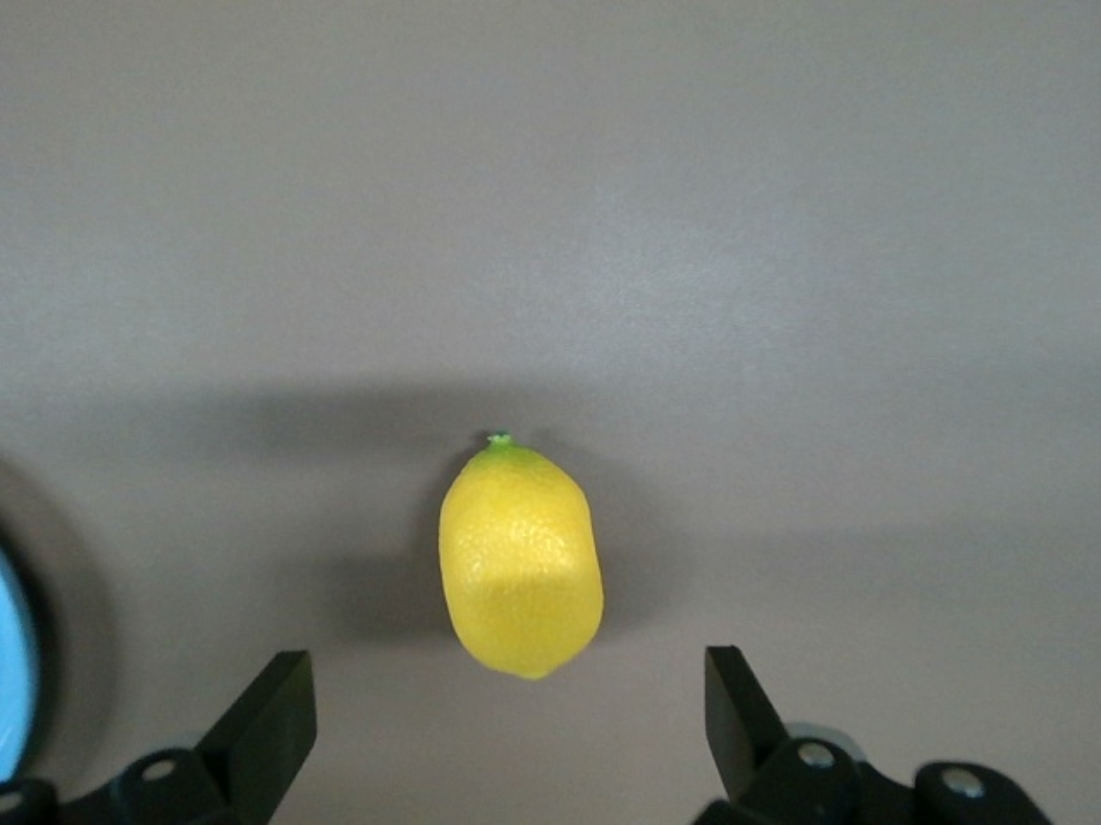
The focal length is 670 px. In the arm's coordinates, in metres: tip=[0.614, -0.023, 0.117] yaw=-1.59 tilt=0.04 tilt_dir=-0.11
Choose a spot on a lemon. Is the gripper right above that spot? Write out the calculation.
Lemon: at (518, 561)
Where the gripper would land: (520, 577)
Error right in the image ≈ 0.000 m
Error up in the image ≈ 0.006 m
Image right, in the arm's axes = (cos(yaw), sin(yaw)) = (cos(-1.59), sin(-1.59)) = (-0.019, -1.000)
Image up, in the arm's axes = (-sin(yaw), cos(yaw)) = (1.000, -0.019)
Move = error right × image right + error up × image up = 0.000 × (-0.019, -1.000) + 0.006 × (1.000, -0.019) = (0.006, 0.000) m
New position = tip + move = (0.614, -0.023) + (0.006, 0.000) = (0.620, -0.023) m
Length of the move = √(0.006² + 0.000²) = 0.006 m
Lined up (within 0.02 m)? 0.006 < 0.02, so yes
